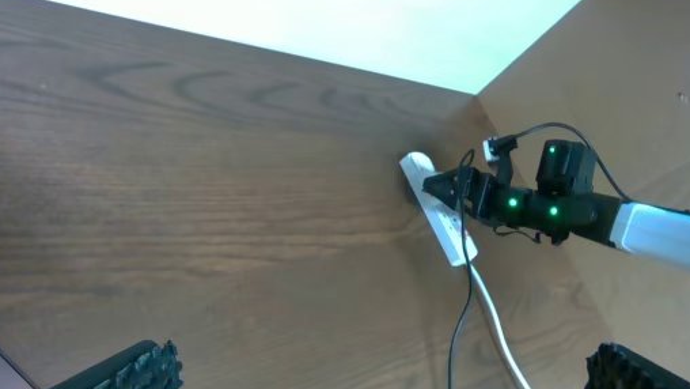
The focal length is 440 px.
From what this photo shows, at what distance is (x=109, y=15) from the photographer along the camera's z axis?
564 mm

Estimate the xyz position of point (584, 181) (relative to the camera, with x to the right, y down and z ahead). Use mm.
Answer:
(318, -17, 559)

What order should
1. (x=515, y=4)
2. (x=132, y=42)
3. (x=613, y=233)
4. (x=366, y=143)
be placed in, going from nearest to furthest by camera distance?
(x=613, y=233), (x=132, y=42), (x=366, y=143), (x=515, y=4)

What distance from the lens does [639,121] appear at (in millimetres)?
844

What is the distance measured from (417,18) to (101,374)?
0.81 metres

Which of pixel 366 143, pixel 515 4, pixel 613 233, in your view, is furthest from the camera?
pixel 515 4

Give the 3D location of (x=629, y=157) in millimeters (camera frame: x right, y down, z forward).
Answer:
(586, -78, 858)

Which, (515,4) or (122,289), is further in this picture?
(515,4)

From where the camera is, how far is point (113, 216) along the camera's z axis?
436mm

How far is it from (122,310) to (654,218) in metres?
0.53

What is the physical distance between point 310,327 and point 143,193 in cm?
22.3

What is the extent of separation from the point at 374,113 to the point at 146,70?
0.38 meters

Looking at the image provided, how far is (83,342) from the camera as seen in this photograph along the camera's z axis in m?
0.37

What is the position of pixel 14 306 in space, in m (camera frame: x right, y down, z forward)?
(-0.252, 0.086, 0.356)

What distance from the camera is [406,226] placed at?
687 millimetres

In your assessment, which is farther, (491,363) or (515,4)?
(515,4)

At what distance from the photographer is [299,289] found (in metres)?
0.51

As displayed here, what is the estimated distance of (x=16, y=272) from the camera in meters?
0.37

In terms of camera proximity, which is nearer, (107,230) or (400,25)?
(107,230)

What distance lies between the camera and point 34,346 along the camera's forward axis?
349mm

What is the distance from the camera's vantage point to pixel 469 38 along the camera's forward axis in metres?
0.91

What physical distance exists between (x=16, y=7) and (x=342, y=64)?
0.47 meters

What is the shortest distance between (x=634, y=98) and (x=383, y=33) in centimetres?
52.8
